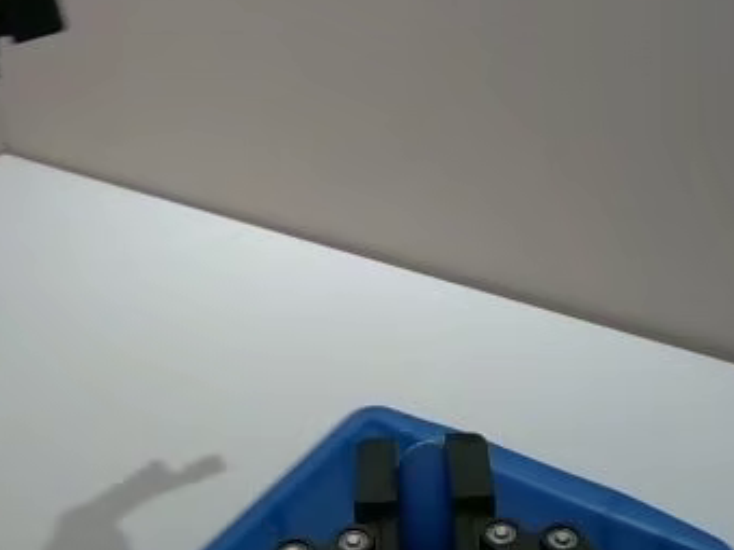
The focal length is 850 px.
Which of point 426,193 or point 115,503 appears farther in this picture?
point 426,193

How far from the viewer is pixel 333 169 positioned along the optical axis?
643 millimetres

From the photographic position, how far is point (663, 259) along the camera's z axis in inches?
19.85

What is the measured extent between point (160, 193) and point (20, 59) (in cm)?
21.0

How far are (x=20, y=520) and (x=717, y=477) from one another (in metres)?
0.368

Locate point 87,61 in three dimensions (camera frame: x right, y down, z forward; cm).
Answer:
(-25.6, -19.7, 78.1)

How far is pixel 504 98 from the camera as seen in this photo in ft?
1.709

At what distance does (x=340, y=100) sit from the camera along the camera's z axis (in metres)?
0.607

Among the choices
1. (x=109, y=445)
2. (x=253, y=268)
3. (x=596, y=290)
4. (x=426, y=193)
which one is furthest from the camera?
(x=253, y=268)

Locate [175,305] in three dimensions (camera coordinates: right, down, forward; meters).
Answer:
(-0.139, 0.022, 0.629)

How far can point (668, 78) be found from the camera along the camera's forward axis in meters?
0.450

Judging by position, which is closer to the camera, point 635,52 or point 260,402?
point 635,52

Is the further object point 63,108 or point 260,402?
point 63,108

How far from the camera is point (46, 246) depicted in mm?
737

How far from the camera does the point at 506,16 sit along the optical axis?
493mm

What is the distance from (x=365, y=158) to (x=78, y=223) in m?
0.298

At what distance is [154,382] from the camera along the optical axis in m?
0.556

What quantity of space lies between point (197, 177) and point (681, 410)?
0.463 m

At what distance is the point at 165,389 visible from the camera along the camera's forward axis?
1.805 feet

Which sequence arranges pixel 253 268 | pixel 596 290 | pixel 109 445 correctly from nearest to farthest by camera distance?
1. pixel 109 445
2. pixel 596 290
3. pixel 253 268

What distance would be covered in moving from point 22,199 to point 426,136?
45.3 centimetres

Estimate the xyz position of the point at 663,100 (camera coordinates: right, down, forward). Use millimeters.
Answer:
(163, -96, 458)

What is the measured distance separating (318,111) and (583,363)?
266 millimetres
